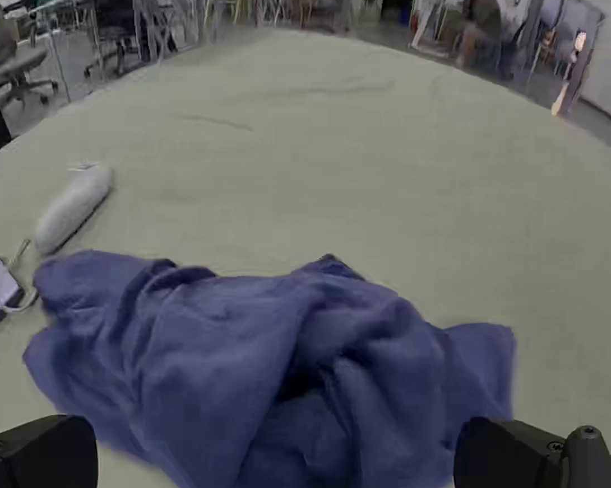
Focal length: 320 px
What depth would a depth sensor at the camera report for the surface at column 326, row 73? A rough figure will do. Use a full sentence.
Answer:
The distance between the camera and the surface at column 326, row 73 comes out to 0.67 m.
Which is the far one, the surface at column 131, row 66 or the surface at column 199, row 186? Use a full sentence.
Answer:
Between the surface at column 199, row 186 and the surface at column 131, row 66, the one that lies farther from the camera is the surface at column 131, row 66.
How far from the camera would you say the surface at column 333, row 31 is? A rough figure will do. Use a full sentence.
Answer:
The estimated depth of the surface at column 333, row 31 from the camera is 3.67 m.
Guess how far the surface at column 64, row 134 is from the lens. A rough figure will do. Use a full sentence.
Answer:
Along the camera's viewing axis, the surface at column 64, row 134 is 0.43 m out.
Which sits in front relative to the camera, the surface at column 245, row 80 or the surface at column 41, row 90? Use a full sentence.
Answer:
Comparing the surface at column 245, row 80 and the surface at column 41, row 90, the smaller distance from the camera belongs to the surface at column 245, row 80.
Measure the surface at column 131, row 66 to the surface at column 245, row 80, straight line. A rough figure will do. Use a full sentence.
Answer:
Measured in 3D, the distance from the surface at column 131, row 66 to the surface at column 245, row 80 is 2.25 m.
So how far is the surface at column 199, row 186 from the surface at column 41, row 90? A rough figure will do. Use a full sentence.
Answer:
The estimated distance from the surface at column 41, row 90 to the surface at column 199, row 186 is 2.79 m.
